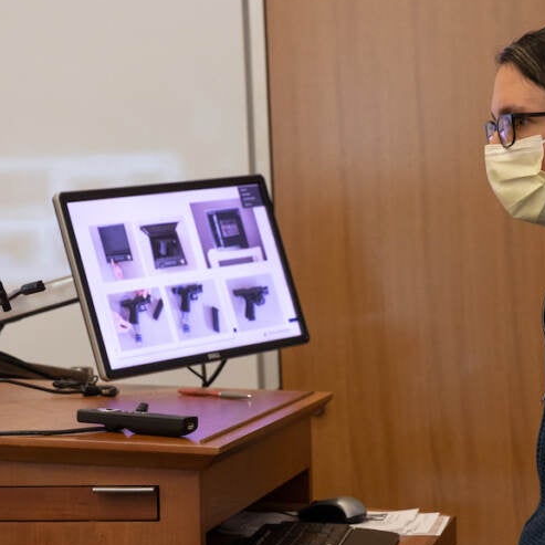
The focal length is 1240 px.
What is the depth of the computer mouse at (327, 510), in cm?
202.9
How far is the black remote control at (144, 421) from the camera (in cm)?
170.0
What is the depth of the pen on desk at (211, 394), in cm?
216.0
